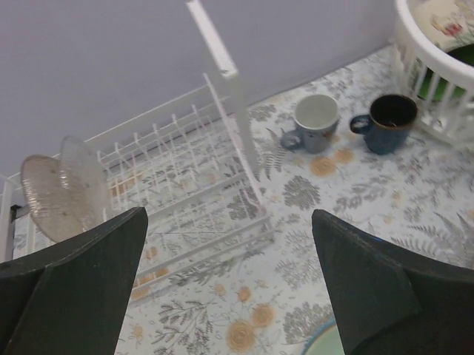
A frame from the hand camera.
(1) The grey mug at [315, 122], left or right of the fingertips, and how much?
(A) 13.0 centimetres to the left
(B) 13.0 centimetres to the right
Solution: B
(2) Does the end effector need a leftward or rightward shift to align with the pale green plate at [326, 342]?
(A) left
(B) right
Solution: B
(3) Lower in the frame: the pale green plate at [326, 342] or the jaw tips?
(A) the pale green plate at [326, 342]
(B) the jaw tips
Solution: A
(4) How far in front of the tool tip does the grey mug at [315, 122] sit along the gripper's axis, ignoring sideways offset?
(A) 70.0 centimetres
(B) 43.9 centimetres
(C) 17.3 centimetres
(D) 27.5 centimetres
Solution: D
